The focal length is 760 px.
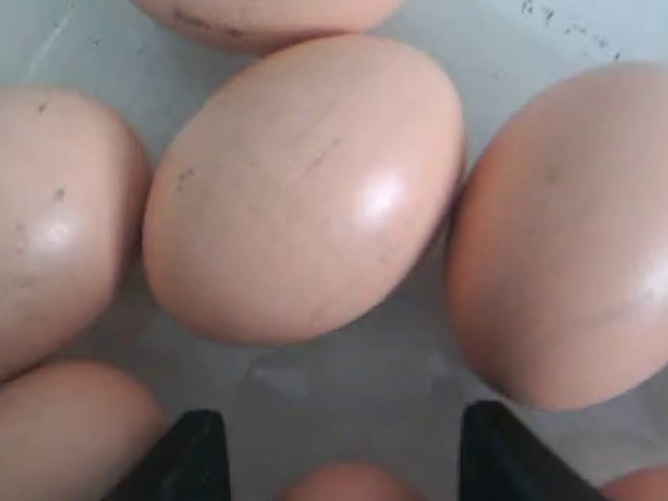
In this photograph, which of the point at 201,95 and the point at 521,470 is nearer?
the point at 521,470

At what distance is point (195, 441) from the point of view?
0.339 ft

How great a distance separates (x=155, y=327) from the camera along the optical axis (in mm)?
156

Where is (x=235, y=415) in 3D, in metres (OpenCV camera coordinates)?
(-0.020, 0.033, 0.154)

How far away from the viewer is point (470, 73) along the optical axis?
0.154 metres

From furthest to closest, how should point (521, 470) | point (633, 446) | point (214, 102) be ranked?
point (633, 446)
point (214, 102)
point (521, 470)

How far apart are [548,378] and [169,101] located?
0.095 metres

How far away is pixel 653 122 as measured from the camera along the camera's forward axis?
109mm

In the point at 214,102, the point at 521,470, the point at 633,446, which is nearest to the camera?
the point at 521,470

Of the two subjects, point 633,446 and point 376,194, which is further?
point 633,446

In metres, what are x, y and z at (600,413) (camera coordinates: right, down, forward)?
(0.052, 0.032, 0.149)

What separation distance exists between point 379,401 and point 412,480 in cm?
1.7

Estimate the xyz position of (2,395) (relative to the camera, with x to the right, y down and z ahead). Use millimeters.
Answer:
(-50, 22, 117)

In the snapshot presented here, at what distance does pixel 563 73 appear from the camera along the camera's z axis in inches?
6.09

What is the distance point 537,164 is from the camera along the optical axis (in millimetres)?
111

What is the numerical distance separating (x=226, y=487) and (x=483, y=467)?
0.126ft

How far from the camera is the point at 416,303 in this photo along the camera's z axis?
0.154 m

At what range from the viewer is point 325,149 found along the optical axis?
10.8 cm

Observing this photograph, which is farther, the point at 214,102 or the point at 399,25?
the point at 399,25

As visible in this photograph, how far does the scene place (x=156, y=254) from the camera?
117mm

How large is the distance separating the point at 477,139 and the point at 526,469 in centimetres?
7.7

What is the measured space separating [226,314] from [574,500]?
0.054m
